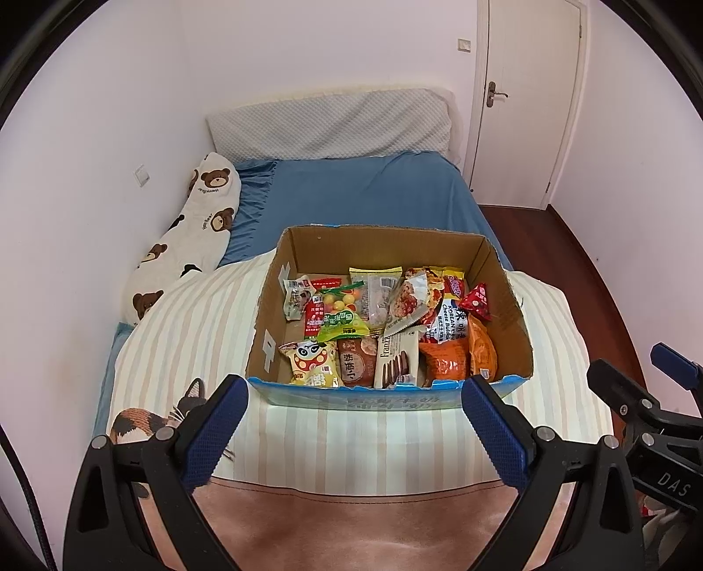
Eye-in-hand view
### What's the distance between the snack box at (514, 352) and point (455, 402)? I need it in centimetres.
10 cm.

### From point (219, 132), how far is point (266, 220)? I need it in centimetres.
80 cm.

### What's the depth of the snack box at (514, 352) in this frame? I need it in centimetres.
30 cm.

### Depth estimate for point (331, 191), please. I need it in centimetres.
121 cm.

